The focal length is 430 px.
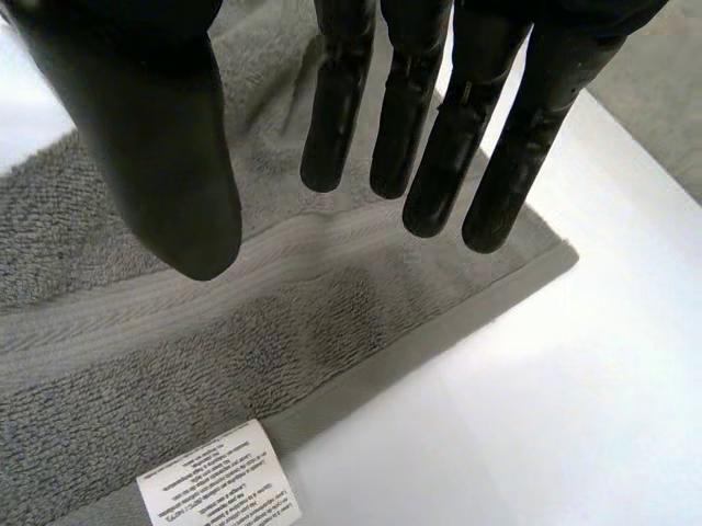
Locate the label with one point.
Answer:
(219, 482)

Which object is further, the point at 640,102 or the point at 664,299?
the point at 640,102

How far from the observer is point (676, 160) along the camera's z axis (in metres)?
0.591

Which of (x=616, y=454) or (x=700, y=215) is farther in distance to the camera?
(x=700, y=215)

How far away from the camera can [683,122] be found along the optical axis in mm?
578

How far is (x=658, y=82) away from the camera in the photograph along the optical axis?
0.597 meters

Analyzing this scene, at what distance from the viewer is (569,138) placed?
57.8 centimetres

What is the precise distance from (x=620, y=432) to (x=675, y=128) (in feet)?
1.560

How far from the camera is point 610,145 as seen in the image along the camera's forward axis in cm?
59.8

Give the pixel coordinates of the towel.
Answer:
[165,362]

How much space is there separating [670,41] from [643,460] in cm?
56.2

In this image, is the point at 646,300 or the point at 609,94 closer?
the point at 646,300

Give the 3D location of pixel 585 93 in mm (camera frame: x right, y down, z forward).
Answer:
(369, -257, 664)

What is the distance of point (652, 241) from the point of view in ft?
1.619

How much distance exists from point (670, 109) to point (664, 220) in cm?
18.1

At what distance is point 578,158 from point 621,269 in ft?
0.596

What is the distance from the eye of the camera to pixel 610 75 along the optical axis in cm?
64.7

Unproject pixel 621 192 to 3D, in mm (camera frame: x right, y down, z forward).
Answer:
(344, -84, 537)

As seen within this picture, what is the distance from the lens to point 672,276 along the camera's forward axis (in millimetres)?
467
